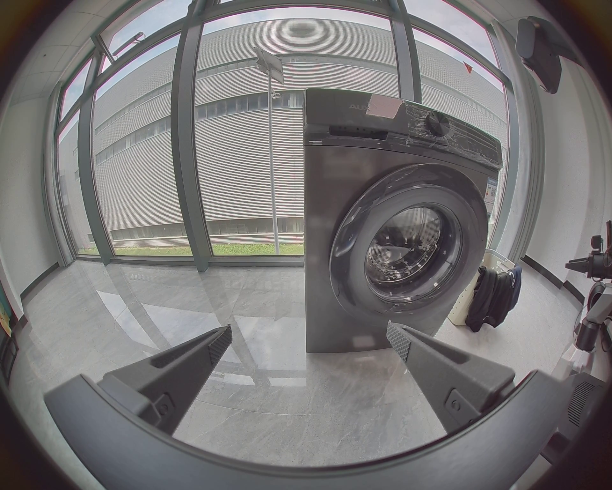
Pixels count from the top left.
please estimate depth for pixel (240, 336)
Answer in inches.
26.6 inches
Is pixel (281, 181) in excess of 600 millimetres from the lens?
yes
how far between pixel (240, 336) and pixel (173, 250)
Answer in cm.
107.5 centimetres
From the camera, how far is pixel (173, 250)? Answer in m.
1.218 metres
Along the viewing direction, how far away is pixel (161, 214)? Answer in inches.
42.4 inches
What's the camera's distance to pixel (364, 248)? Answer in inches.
14.6 inches
